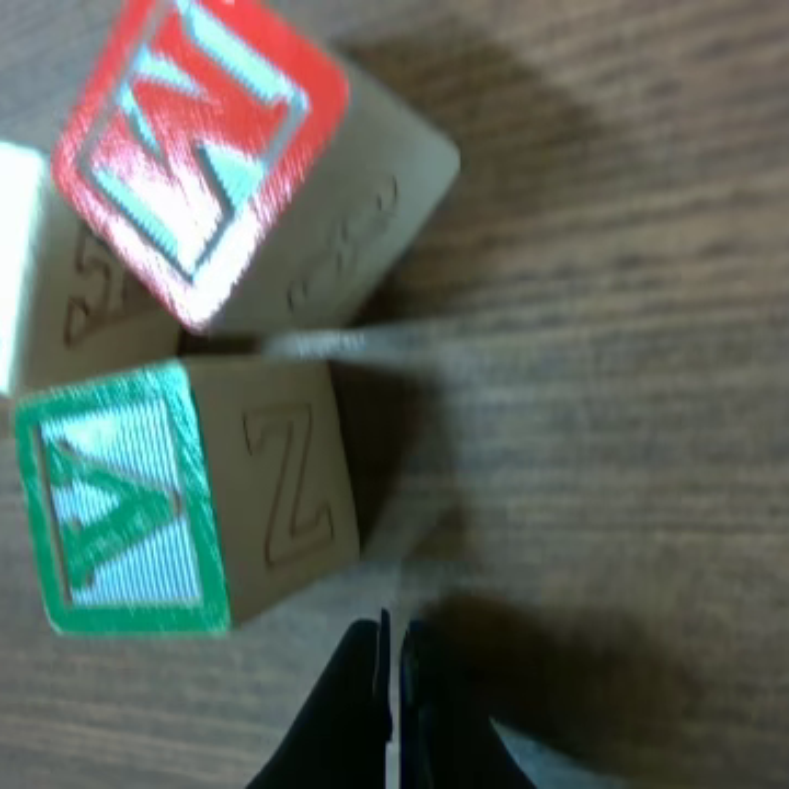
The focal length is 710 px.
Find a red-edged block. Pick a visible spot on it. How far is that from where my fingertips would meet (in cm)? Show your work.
Where the fingertips would meet: at (392, 653), depth ~ 9.5 cm
Red-edged block: at (218, 110), depth ~ 7.0 cm
Forward = object depth - fingertip depth = 7.0 - 9.5 = -2.5 cm
Right of the fingertips ~ -1.7 cm
Down from the fingertips ~ -6.3 cm
Total distance = sqrt(forward**2 + right**2 + down**2) = sqrt((-2.5)**2 + (-1.7)**2 + (-6.3)**2) = 7.0 cm
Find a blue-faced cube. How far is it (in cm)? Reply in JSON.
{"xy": [185, 467], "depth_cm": 7.5}
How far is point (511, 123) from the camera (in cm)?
8.8
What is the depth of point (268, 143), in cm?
6.8
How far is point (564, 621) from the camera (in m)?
0.090
